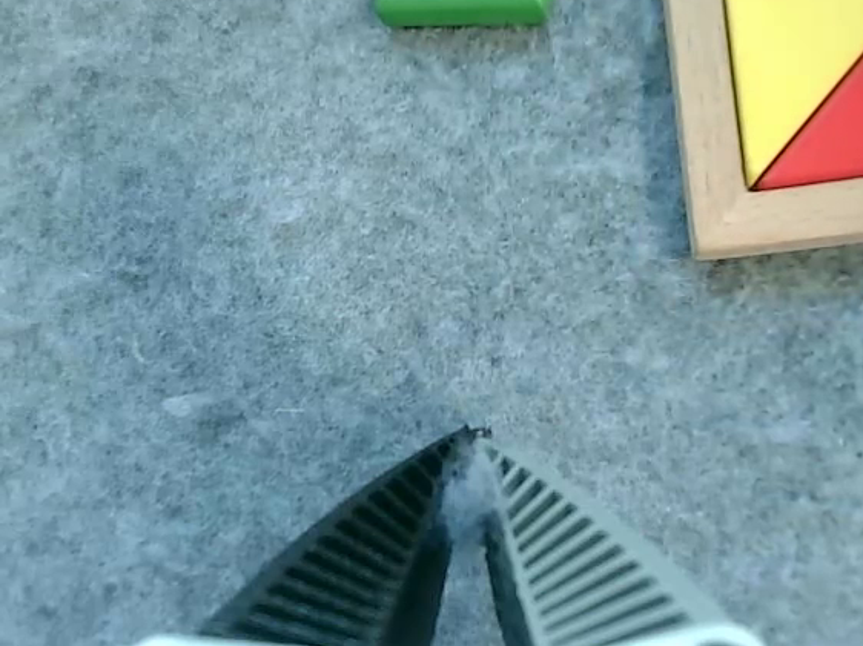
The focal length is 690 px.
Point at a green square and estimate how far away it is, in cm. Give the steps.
Position in the image: (461, 0)
Opposite edges: (375, 2), (550, 2)
Apparent size = 550 - 375 = 175 px
True size ≈ 3.6 cm
Depth = focal length * true size / apparent size = 690 * 3.6 / 175 = 14.2 cm
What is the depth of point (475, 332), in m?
0.140
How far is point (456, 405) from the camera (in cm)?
13.9
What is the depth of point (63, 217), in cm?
16.2
